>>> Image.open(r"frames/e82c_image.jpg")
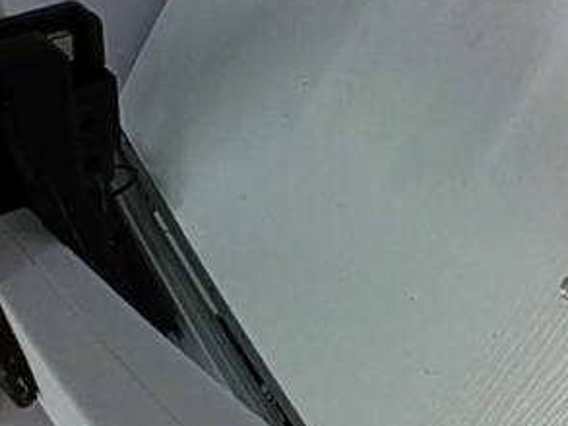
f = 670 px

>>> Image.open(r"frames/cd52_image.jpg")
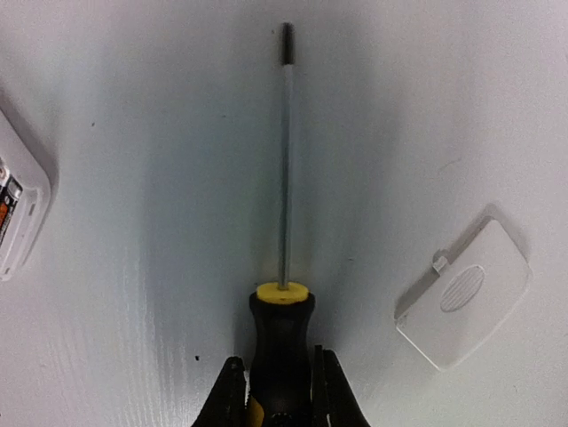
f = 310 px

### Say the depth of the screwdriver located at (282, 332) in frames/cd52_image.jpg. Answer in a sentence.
It's roughly 3.2 inches from the lens.

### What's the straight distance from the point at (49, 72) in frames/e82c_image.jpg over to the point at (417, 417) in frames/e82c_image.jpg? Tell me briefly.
Around 9.7 inches.

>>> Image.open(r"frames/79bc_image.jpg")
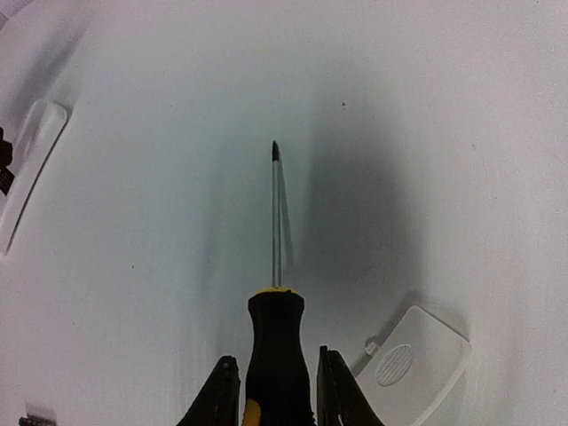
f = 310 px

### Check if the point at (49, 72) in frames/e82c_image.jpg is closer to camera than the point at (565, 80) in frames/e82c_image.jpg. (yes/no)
Yes.

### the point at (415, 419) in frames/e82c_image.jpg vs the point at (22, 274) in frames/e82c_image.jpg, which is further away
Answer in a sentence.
The farther one is the point at (415, 419) in frames/e82c_image.jpg.

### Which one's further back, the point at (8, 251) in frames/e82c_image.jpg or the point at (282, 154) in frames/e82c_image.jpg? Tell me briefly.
the point at (282, 154) in frames/e82c_image.jpg

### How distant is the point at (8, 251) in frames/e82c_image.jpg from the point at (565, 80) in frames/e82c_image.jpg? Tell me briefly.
10.0 inches

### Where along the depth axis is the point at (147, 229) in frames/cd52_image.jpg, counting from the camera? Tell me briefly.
Approximately 3.5 inches.

